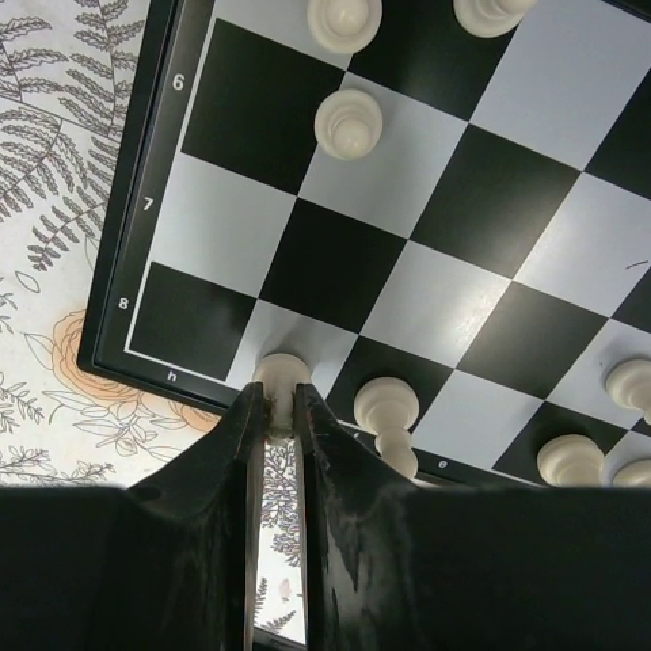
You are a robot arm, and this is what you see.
**Question:** Would you say the claw sits to the right of the white pawn located at column 349, row 121? Write 1 for yes and 0 for no.
**Answer:** 0

**Question:** If the robot picked up the cream-white pawn located at column 487, row 19, would it need to carry it left or right to reach the white pawn located at column 349, row 121?
**Answer:** left

**Question:** The white pawn located at column 349, row 121 doesn't move. Which way, right or left, does the small chequered black-bordered board located at column 514, row 247 need to travel in the image to reach it?
**Answer:** left

**Question:** To place the small chequered black-bordered board located at column 514, row 247 at the cream-white pawn located at column 487, row 19, would a person move it down or up in the picture?
**Answer:** up

**Question:** Which way, up or down in the image, would the white pawn located at column 349, row 121 have to slide to end up at the small chequered black-bordered board located at column 514, row 247?
**Answer:** down

